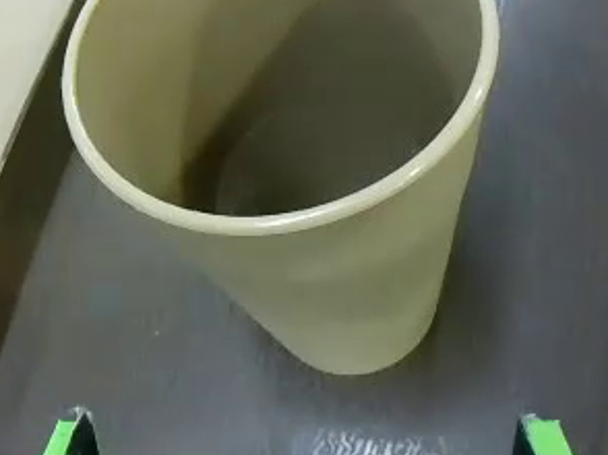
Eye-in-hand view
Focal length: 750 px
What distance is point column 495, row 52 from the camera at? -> 134 mm
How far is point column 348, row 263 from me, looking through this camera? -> 145 mm
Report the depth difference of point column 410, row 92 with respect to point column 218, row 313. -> -83 mm
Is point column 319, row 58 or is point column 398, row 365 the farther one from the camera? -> point column 398, row 365
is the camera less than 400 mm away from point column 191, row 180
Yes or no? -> yes
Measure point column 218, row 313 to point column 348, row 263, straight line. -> 157 mm
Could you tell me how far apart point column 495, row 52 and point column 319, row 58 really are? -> 88 mm
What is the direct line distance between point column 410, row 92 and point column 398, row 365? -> 109 mm
